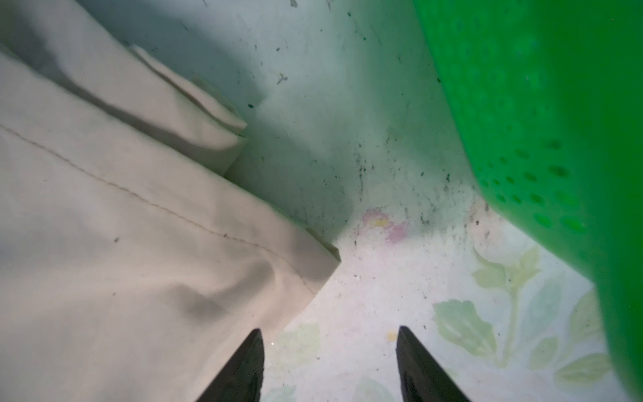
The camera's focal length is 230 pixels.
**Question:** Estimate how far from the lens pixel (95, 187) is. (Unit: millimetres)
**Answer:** Somewhere near 97 mm.

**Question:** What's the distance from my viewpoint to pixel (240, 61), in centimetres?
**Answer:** Around 11.3 cm.

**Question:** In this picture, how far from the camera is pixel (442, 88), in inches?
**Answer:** About 4.5 in.

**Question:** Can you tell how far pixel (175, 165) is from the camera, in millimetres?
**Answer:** It's roughly 100 mm from the lens.

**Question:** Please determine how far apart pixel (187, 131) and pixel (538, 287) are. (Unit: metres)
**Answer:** Just about 0.213 m.

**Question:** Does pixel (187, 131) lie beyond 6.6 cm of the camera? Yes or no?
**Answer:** Yes

